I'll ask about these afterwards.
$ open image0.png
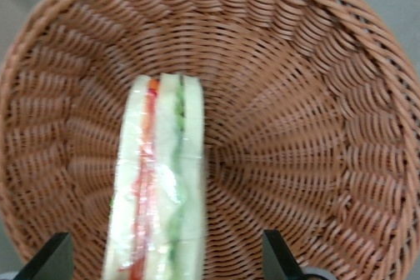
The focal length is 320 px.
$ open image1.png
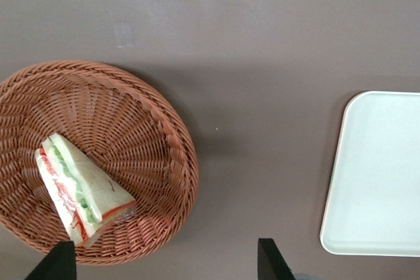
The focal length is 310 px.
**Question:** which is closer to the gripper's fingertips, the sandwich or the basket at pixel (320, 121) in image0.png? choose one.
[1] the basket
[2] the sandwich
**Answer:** [2] the sandwich

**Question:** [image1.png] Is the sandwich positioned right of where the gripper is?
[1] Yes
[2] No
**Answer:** [2] No

